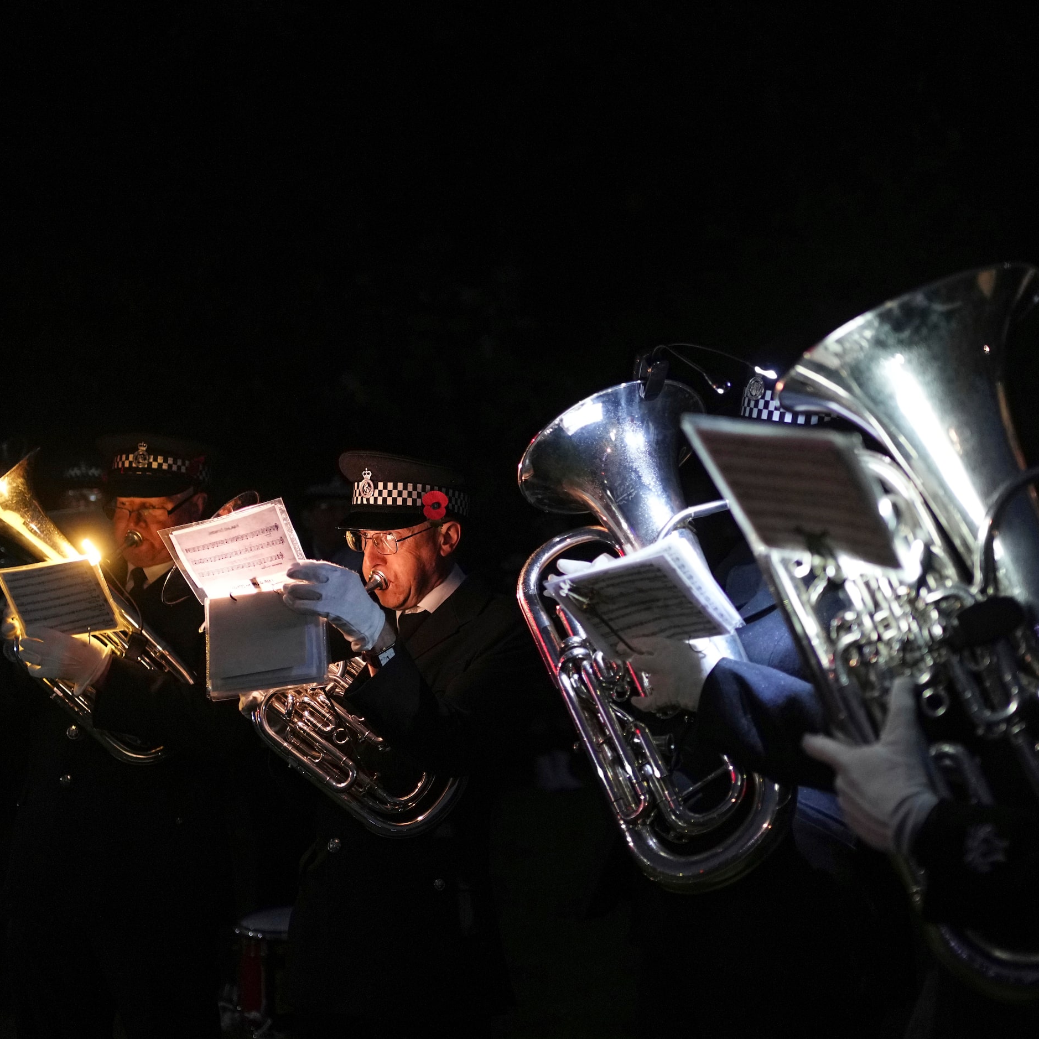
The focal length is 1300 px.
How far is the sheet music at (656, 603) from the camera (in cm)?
262.7
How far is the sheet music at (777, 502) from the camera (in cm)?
189.8
